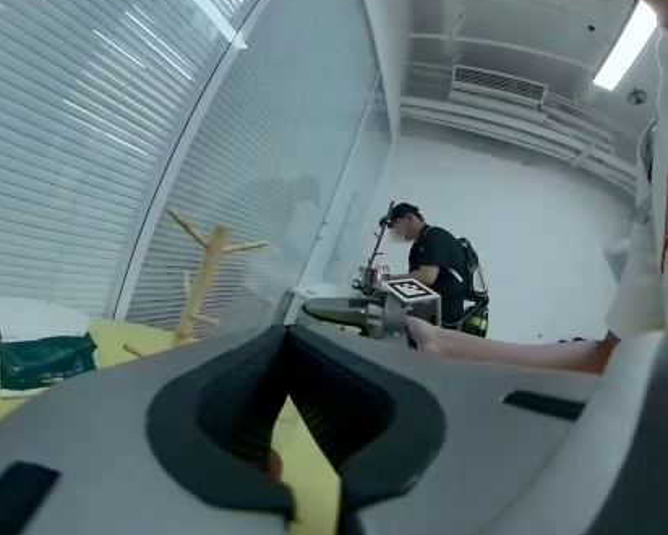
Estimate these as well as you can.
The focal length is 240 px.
(1) The tree at column 205, row 274 is how far from the camera? Tell me briefly.
Solution: Around 0.291 meters.
(2) Tell me the distance from the viewpoint to the point at column 234, row 321. Answer in a sentence.
Solution: It's 1.034 meters away.
(3) Which of the point at column 239, row 0 and the point at column 240, row 297 is the camera farther from? Tell me briefly.
Solution: the point at column 240, row 297
(4) Compute the depth of the point at column 294, row 193 in camera coordinates. Tell me briefly.
Solution: Estimated at 1.048 meters.
(5) How far from the camera would you say the point at column 433, row 300 is? Tell me briefly.
Solution: Close to 0.343 meters.
(6) At what distance from the camera does the point at column 96, row 85 appear? Answer in a sentence.
Solution: The camera is 0.234 meters from the point at column 96, row 85.
(7) what is distance of the point at column 86, row 232 to the camera
Tell me briefly.
Solution: Roughly 0.359 meters.
(8) what's the real distance the tree at column 205, row 274 to the point at column 86, row 232
Answer in a sentence.
Solution: That's roughly 0.366 meters.
